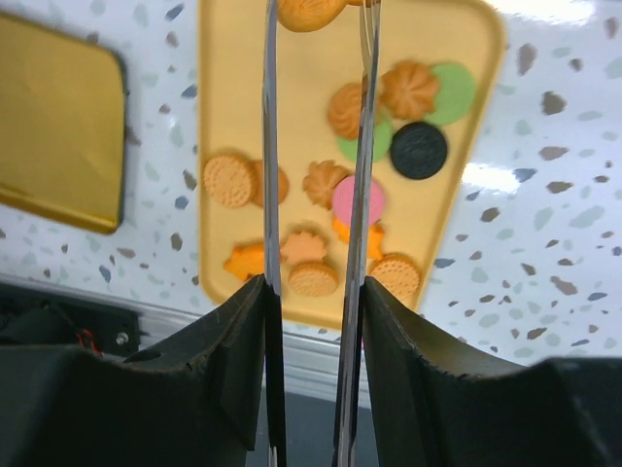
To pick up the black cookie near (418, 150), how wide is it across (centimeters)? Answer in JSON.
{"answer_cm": 4.4}

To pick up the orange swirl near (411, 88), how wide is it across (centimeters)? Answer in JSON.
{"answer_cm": 3.8}

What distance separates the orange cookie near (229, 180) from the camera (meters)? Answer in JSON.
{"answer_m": 0.327}

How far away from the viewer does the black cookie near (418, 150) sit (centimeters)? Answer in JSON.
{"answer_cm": 29.9}

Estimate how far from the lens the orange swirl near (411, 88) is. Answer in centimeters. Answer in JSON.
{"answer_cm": 27.6}

